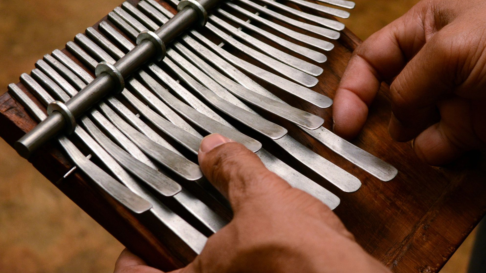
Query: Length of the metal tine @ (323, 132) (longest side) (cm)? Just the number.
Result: 13.4
